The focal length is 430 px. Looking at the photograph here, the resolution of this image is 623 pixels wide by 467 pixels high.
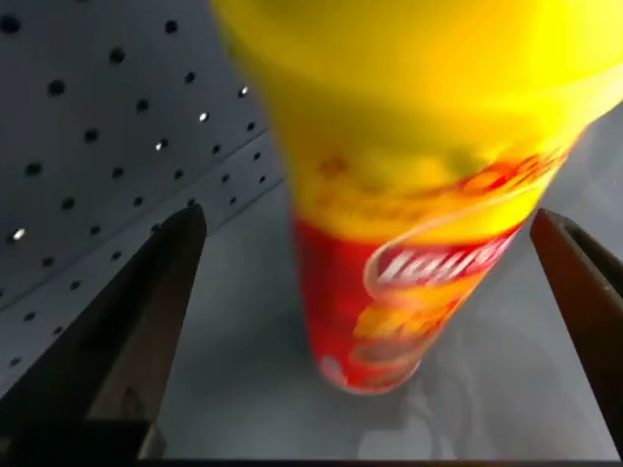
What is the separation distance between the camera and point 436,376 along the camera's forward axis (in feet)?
0.748

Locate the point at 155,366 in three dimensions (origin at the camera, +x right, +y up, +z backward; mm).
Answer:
(-34, -29, -93)

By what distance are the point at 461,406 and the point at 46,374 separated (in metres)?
0.203

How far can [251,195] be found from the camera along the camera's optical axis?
299 mm

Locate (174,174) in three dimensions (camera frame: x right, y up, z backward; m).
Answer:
(-0.079, 0.034, -0.254)

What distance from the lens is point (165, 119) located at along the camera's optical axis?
0.222 meters

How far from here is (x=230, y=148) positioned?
10.43 inches

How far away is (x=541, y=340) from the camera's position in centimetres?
23.2

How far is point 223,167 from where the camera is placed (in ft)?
0.890

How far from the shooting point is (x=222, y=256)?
0.284m

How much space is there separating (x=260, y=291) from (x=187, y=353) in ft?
0.182

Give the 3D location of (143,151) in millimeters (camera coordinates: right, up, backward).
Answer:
(-86, 42, -225)

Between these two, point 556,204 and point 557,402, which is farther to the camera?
point 556,204

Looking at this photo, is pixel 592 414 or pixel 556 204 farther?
pixel 556 204

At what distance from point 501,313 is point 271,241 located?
0.152m

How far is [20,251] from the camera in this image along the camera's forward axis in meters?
0.216

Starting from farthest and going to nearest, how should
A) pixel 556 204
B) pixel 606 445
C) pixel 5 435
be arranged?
1. pixel 556 204
2. pixel 606 445
3. pixel 5 435

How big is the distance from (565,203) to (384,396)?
0.184 meters

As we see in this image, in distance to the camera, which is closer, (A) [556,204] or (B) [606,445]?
(B) [606,445]

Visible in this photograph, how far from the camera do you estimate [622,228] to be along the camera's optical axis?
265 millimetres

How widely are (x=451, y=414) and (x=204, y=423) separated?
0.435 ft

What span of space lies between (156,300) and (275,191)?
217 millimetres

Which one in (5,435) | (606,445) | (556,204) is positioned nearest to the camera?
(5,435)
